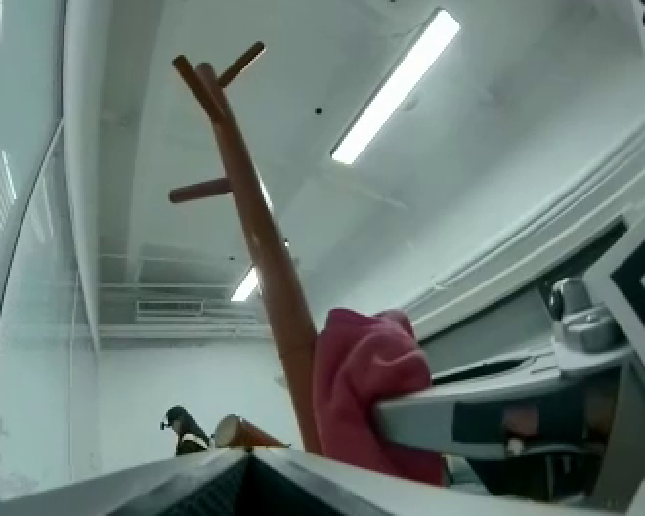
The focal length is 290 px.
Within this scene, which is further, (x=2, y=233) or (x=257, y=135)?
(x=257, y=135)

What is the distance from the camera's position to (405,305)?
306.6 centimetres

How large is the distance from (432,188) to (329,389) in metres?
3.406

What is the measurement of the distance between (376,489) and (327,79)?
252.1 cm

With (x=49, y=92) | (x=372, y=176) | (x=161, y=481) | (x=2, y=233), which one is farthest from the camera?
(x=372, y=176)

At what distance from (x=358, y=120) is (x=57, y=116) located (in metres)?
1.768

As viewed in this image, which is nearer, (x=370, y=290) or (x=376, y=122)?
(x=376, y=122)

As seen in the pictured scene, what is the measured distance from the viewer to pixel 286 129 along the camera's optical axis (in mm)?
2391

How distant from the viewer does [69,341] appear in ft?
4.009

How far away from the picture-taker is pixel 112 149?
1.896 meters

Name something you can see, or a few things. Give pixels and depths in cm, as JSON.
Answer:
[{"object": "pole", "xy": [253, 231], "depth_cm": 24.1}]

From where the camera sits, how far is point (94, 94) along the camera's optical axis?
52.65 inches

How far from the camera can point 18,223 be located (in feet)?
1.748

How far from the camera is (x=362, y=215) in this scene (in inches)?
139.25

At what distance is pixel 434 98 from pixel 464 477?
3759mm

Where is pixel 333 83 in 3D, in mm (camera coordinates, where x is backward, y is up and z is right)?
(-2198, 1331, 128)

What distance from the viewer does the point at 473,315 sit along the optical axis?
338.3cm

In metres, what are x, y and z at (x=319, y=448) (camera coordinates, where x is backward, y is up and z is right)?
(-0.163, -0.117, 0.003)
